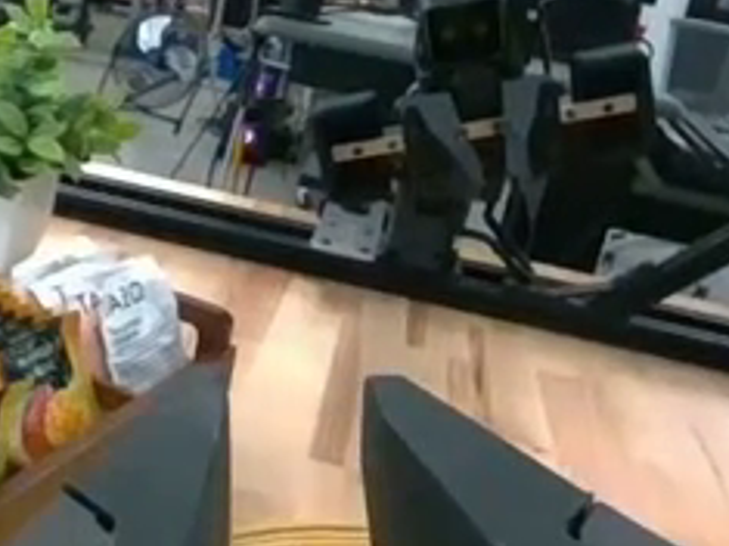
Input: The surface at x=324, y=482 nearer to the lens than the surface at x=677, y=181? Answer in JSON.
Output: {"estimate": true}
Input: In this photo, does the surface at x=10, y=404 lie less than 0.8 m from the point the shot was taken from? Answer in JSON.
Output: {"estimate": true}
Input: How far does the surface at x=299, y=321 lie from the point of view of this shot? Report lengths in m. Answer in JSON.
Output: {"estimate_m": 0.539}
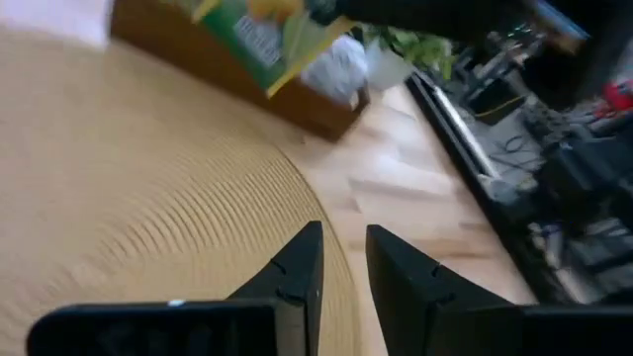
Input: The surface at x=565, y=28 nearer to the lens than the surface at x=437, y=170? Answer in JSON.
Output: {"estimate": true}
Input: In this photo, does the surface at x=581, y=330 lie less than 0.07 m from the point the shot was taken from? Answer in JSON.
Output: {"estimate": true}
Input: How far does the surface at x=140, y=42 lie from the point of view of this shot? Report lengths in m. Answer in JSON.
Output: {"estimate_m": 0.274}
